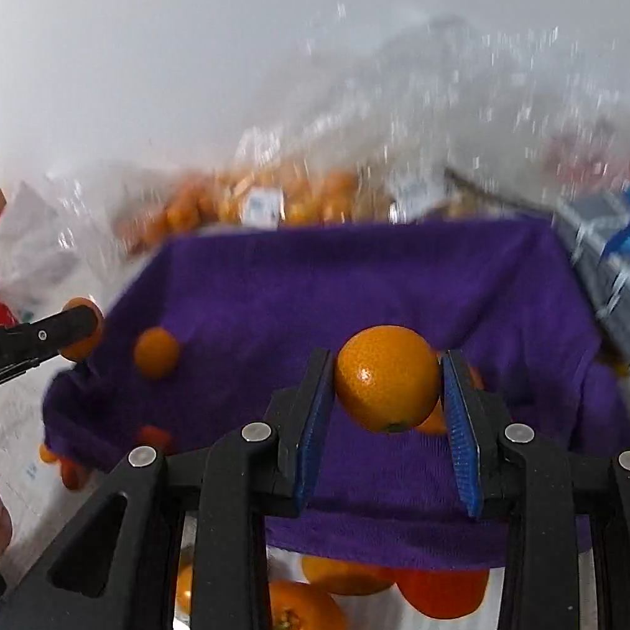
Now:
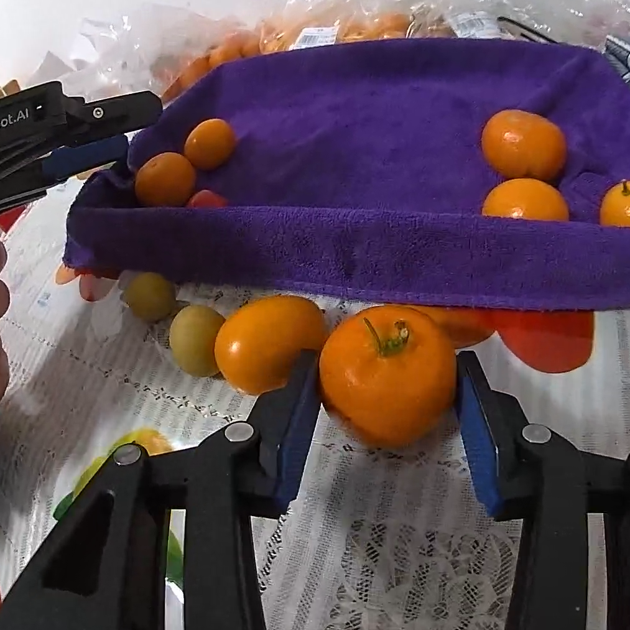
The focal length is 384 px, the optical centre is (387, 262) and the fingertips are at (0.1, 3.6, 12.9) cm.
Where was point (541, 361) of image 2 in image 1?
[432, 608]
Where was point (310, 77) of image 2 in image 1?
[253, 265]
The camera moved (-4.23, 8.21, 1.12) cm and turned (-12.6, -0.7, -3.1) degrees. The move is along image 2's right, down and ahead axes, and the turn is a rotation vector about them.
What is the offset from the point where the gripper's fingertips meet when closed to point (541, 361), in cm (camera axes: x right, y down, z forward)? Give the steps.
In image 1: (432, 608)
Lens distortion: significant, but it mostly cancels in the depth
With the camera's turn undone = (432, 608) rotated by (12.6, 0.7, 3.1) degrees = (416, 480)
Disparity in x = 416 - 541 = -125 px
Pixels from centre = 416 - 387 = 29 px
Depth = (focal length * move right - pixels from centre * move ahead) / disparity = (384 * (-4.23) - 29 * 1.12) / (-125) = (-1624.32 - 32.48) / (-125) = -1656.8 / (-125) = 13.3 cm
Right of the camera: about 5.8 cm
Down from the camera: about 3.7 cm
Offset = (right, down, depth) - fingertips = (5.8, 3.7, 13.3) - (0.1, 3.6, 12.9) = (5.7, 0.1, 0.4) cm
If I closed now, would that point be between the fingertips? no
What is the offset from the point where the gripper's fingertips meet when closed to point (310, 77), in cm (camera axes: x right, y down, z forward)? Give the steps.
In image 1: (253, 265)
Lens distortion: too large to triangulate
Estimated depth: about 28.6 cm
Right of the camera: about -6.4 cm
Down from the camera: about -15.3 cm
Offset = (right, down, depth) - fingertips = (-6.4, -15.3, 28.6) - (0.1, 3.6, 12.9) = (-6.5, -18.9, 15.7) cm
If I closed now, would that point be between the fingertips? no
